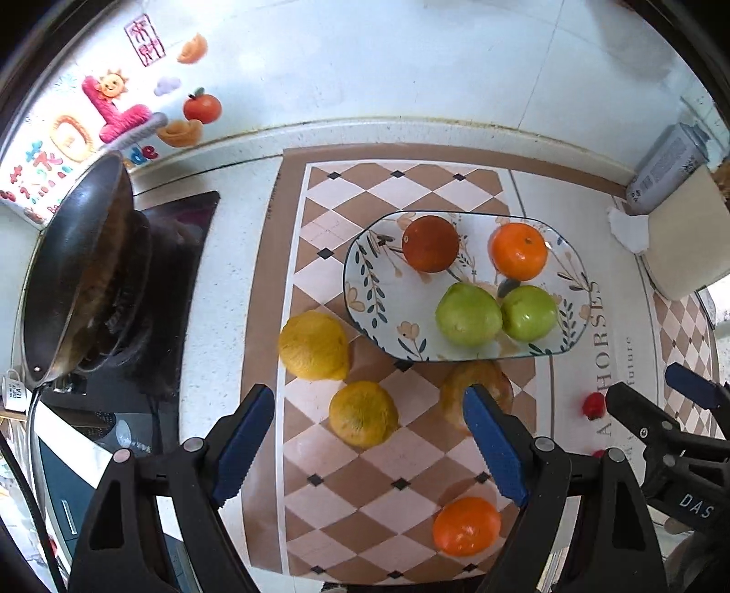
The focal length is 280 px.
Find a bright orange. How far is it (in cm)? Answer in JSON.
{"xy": [519, 251], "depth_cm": 24.1}
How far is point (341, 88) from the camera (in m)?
0.271
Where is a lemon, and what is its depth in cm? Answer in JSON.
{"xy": [314, 345], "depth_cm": 22.0}
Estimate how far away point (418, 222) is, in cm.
25.1
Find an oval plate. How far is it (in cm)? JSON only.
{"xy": [365, 292], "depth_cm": 27.6}
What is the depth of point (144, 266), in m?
0.259
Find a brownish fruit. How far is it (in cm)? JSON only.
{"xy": [476, 376], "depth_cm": 21.0}
